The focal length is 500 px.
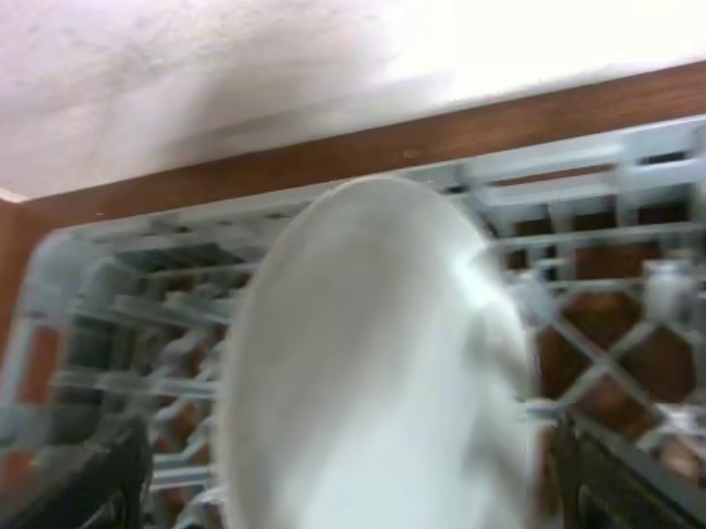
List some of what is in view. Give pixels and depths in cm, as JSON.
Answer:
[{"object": "pale plate", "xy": [370, 368], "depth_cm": 20.6}]

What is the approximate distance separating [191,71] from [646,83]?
0.296 m

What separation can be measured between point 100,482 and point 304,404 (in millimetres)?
105

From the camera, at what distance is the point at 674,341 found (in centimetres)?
24.6

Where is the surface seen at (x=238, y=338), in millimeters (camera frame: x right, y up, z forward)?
(-35, -23, 153)

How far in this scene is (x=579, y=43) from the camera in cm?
28.5

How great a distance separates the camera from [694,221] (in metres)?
0.246

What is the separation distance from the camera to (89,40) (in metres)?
0.327

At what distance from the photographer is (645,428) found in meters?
0.243

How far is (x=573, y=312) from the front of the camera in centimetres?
27.1

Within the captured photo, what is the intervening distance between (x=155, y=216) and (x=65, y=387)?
172mm

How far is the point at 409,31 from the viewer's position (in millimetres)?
291

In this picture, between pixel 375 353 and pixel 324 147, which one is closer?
pixel 375 353

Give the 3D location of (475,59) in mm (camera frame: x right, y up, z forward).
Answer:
(75, 127, 306)

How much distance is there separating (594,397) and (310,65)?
262mm

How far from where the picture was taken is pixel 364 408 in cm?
20.1

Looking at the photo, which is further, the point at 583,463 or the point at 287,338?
the point at 287,338

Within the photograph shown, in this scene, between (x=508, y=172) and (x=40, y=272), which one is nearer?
(x=508, y=172)
